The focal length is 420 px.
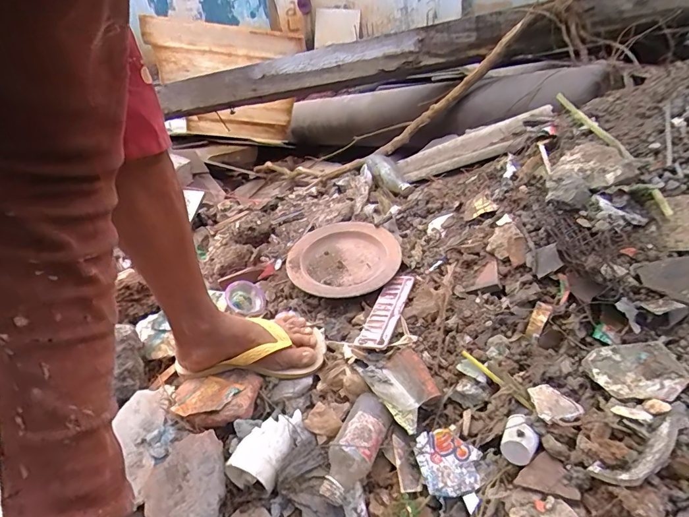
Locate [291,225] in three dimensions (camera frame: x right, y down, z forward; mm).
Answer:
(-117, -72, 921)

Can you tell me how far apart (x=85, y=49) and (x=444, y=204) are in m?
0.683

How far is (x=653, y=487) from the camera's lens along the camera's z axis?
1.211 feet

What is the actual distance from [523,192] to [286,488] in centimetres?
51.2

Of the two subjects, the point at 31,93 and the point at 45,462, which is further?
the point at 45,462

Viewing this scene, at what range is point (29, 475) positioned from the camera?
26.1 centimetres

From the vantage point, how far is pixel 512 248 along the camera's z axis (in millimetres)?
566

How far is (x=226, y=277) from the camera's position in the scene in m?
0.809

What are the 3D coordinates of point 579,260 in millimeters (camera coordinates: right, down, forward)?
(268, 2, 476)

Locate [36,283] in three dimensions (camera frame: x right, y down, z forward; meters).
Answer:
(-0.185, 0.015, 0.250)

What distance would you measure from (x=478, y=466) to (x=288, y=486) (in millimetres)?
224

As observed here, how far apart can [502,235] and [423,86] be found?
0.741 meters

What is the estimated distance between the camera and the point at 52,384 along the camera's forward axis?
25.4cm

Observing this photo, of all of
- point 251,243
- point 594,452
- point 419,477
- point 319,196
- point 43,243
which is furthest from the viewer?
point 319,196

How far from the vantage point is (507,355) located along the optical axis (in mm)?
507

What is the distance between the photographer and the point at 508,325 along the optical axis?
1.766 ft

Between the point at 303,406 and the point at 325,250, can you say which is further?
the point at 325,250

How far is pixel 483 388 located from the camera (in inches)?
20.36

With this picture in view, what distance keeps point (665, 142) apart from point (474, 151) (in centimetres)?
41.1

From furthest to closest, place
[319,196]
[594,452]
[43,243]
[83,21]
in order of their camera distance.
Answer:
[319,196], [594,452], [43,243], [83,21]

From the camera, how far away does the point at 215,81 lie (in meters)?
1.185

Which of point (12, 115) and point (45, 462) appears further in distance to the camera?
point (45, 462)

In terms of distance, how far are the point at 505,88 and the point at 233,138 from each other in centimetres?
117.8
